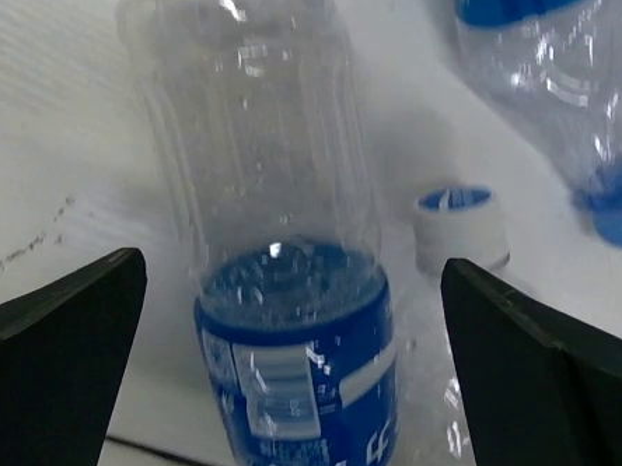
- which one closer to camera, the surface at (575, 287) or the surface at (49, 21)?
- The surface at (49, 21) is in front.
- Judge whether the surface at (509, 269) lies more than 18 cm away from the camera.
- Yep
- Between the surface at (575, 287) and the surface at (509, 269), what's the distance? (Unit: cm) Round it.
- About 4 cm, straight-line.
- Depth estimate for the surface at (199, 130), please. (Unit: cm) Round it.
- It's roughly 19 cm from the lens.
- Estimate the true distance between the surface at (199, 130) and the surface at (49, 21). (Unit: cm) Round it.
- Close to 6 cm.
